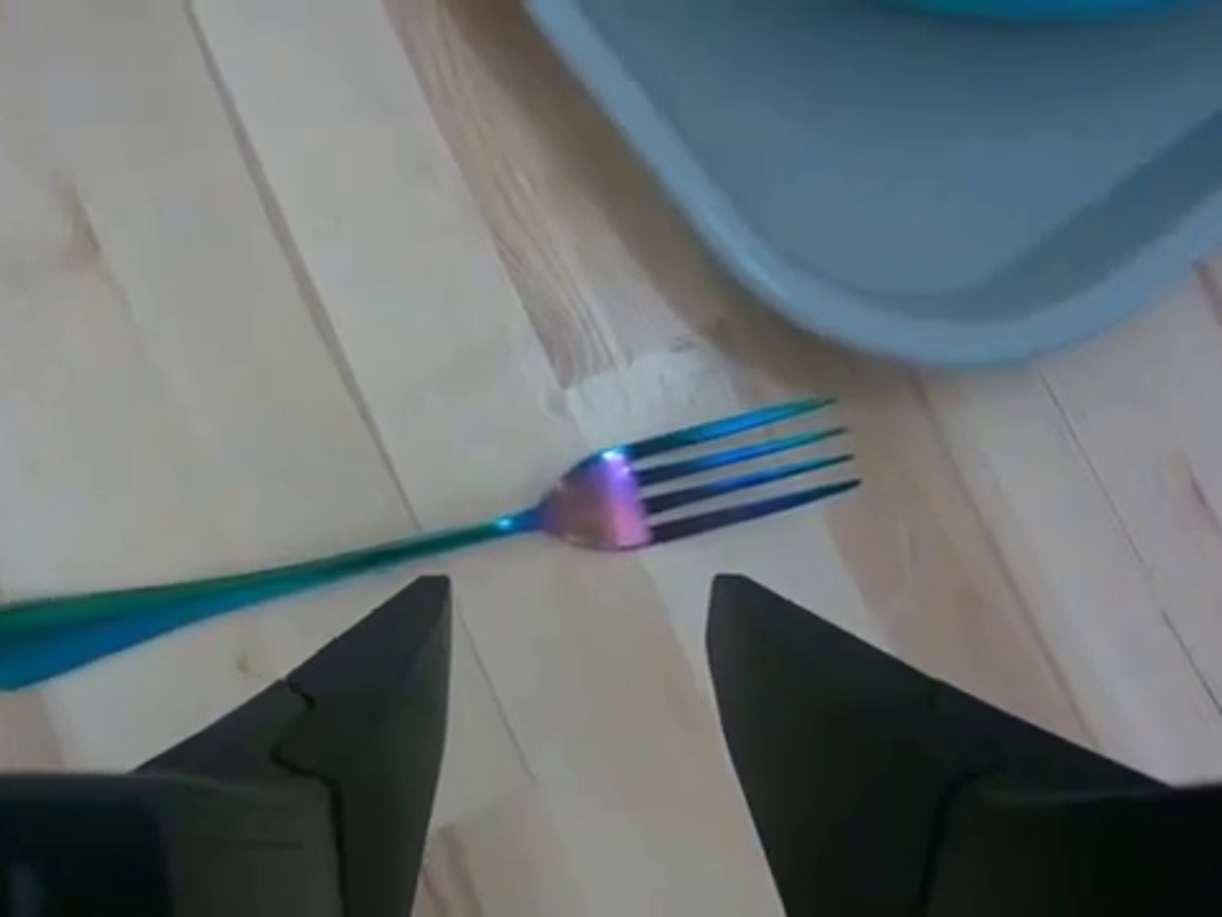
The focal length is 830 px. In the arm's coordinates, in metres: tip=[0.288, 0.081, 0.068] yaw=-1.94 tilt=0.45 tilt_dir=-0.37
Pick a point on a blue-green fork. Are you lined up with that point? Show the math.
Blue-green fork: at (423, 551)
Where the gripper would land: (544, 578)
Gap right in the picture ≈ -0.028 m
Gap up in the picture ≈ 0.006 m
Picture right, in the arm's axes = (cos(yaw), sin(yaw)) = (cos(-1.94), sin(-1.94)) = (-0.361, -0.933)
Picture up, in the arm's axes = (-sin(yaw), cos(yaw)) = (0.933, -0.361)
Move = gap right * picture right + gap up * picture up = -0.028 * (-0.361, -0.933) + 0.006 * (0.933, -0.361) = (0.016, 0.024) m
Target = tip + move = (0.288, 0.081) + (0.016, 0.024) = (0.304, 0.105) m
Length of the move = sqrt(0.016^2 + 0.024^2) = 0.029 m
Lined up (within 0.02 m)? 0.029 >= 0.02, so no
